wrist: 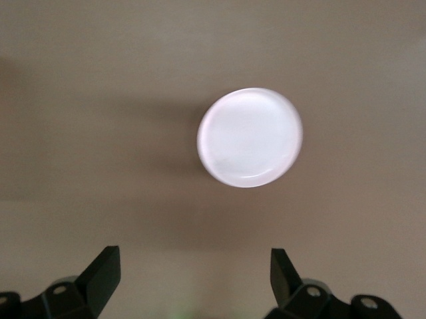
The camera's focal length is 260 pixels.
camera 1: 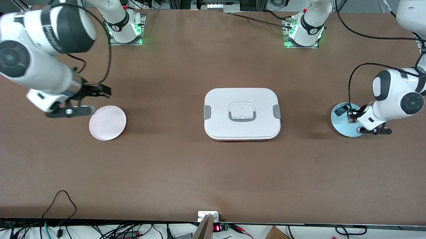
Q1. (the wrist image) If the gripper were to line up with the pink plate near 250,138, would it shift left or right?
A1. right

